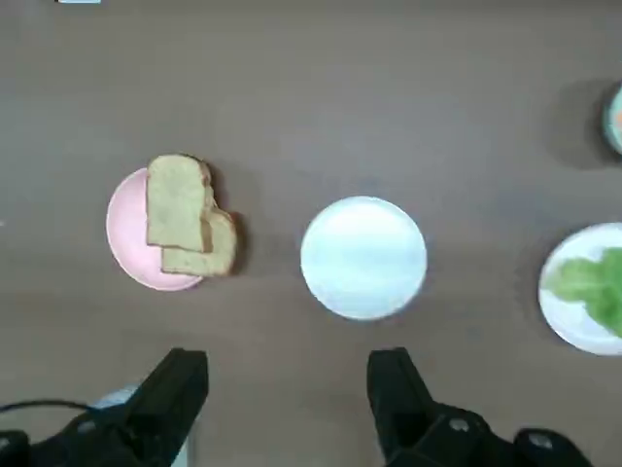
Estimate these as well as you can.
Any idea how wide the white plate at pixel <363, 257> is? Report lengths in m.
0.185

